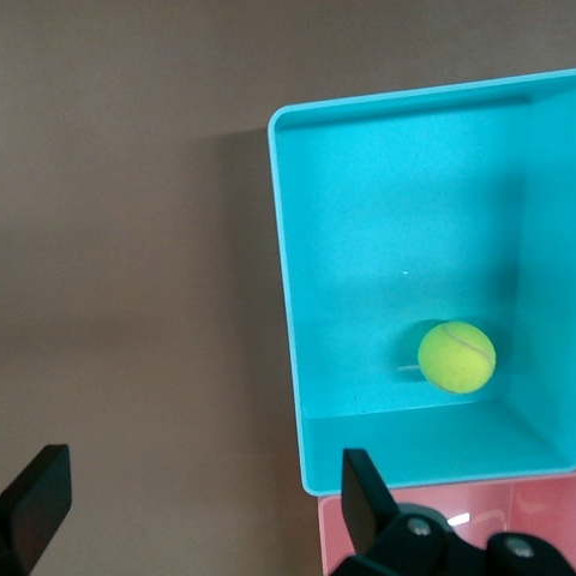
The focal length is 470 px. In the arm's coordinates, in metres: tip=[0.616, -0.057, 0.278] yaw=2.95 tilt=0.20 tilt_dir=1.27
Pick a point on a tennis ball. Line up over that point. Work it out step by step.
Tennis ball: pixel (457, 354)
Going straight down, the gripper lands at: (231, 259)
Error right in the image ≈ 0.203 m
Error up in the image ≈ -0.079 m
Image right, in the arm's axes = (cos(yaw), sin(yaw)) = (cos(2.95), sin(2.95)) = (-0.982, 0.190)
Image up, in the arm's axes = (-sin(yaw), cos(yaw)) = (-0.190, -0.982)
Move = error right · image right + error up · image up = 0.203 · (-0.982, 0.190) + (-0.079) · (-0.190, -0.982) = (-0.184, 0.116) m
Target = tip + move = (0.616, -0.057) + (-0.184, 0.116) = (0.432, 0.059) m
Distance to move = √((-0.184)² + 0.116²) = 0.218 m
Lined up before the move (within 0.02 m)? 0.218 ≥ 0.02, so no
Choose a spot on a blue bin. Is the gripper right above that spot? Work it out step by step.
Blue bin: pixel (462, 201)
Going straight down, the gripper lands at: (231, 259)
Error right in the image ≈ 0.211 m
Error up in the image ≈ 0.052 m
Image right, in the arm's axes = (cos(yaw), sin(yaw)) = (cos(2.95), sin(2.95)) = (-0.982, 0.190)
Image up, in the arm's axes = (-sin(yaw), cos(yaw)) = (-0.190, -0.982)
Move = error right · image right + error up · image up = 0.211 · (-0.982, 0.190) + 0.052 · (-0.190, -0.982) = (-0.217, -0.011) m
Target = tip + move = (0.616, -0.057) + (-0.217, -0.011) = (0.399, -0.068) m
Distance to move = √((-0.217)² + (-0.011)²) = 0.217 m
Lined up (within 0.02 m)? 0.217 ≥ 0.02, so no
